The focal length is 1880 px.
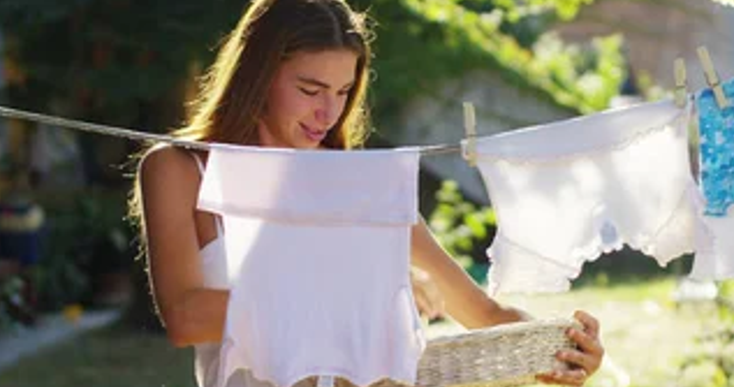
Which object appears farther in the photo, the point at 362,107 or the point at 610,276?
the point at 610,276

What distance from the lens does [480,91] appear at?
16233 mm

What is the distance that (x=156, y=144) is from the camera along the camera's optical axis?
10.0 feet

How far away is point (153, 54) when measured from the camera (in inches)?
441

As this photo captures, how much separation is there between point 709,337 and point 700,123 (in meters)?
3.82

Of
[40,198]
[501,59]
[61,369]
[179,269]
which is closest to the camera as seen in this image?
[179,269]

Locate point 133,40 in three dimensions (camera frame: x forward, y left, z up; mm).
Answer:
(10806, 1336, 874)

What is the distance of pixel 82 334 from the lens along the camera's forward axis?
12.2 metres

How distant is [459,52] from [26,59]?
4.37 metres

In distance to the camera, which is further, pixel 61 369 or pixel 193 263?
pixel 61 369

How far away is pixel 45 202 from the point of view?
1349 centimetres

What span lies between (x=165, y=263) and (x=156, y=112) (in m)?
8.89

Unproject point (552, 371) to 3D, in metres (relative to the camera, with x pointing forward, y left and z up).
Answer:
(2.88, -0.28, -0.27)

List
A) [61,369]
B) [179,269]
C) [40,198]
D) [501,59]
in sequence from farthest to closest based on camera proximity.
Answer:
[501,59] > [40,198] > [61,369] > [179,269]

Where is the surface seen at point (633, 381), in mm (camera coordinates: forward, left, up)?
(9996, -1419, -1000)

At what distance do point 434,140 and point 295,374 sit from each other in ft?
41.6

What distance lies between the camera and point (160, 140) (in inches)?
119

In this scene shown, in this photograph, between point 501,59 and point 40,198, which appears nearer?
point 40,198

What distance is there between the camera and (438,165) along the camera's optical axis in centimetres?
1611

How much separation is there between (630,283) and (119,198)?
16.0ft

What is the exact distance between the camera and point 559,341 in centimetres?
290

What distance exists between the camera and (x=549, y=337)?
114 inches

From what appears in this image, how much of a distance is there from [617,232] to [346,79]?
55cm
